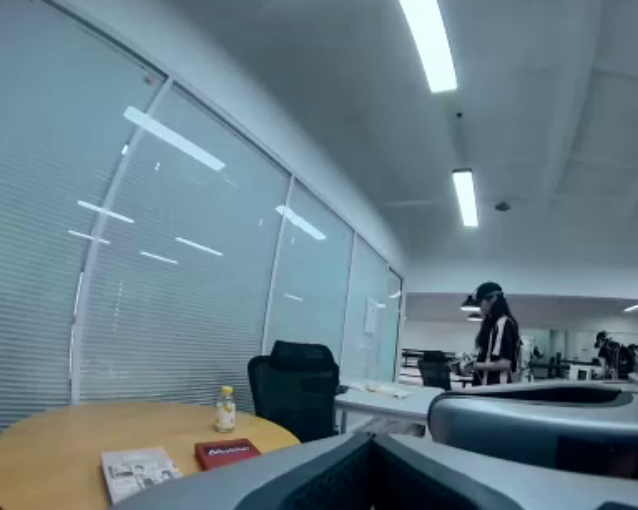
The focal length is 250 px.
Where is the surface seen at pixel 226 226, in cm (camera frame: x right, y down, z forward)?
(-56.9, -18.3, 159.3)

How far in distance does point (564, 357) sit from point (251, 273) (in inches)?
210.25

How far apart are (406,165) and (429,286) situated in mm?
2063

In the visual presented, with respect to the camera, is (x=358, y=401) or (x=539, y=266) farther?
(x=539, y=266)

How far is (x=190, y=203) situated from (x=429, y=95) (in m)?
2.440

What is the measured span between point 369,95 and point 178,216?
227.2 cm

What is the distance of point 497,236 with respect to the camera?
3755 millimetres

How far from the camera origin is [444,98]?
7.606 ft

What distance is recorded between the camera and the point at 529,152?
8.431 ft

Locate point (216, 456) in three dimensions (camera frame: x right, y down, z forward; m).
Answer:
(-0.311, 0.528, 0.549)

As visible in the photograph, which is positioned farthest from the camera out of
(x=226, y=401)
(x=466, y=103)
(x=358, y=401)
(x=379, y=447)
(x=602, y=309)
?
(x=602, y=309)

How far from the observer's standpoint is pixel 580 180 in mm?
2559

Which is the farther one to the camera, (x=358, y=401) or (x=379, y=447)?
(x=358, y=401)

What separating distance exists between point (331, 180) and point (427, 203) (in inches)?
75.42

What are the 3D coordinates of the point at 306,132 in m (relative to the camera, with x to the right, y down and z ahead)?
(-0.135, -1.119, 2.300)

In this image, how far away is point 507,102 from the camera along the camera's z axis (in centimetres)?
218.1

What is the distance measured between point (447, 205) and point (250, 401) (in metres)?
3.745

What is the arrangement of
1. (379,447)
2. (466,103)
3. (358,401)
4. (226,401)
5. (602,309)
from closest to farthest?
1. (379,447)
2. (226,401)
3. (358,401)
4. (466,103)
5. (602,309)

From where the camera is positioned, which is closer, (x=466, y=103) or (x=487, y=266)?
(x=466, y=103)

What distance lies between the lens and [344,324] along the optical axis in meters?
2.617

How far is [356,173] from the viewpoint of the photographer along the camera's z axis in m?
3.049

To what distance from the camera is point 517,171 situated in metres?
2.908

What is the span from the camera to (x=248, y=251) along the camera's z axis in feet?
5.612
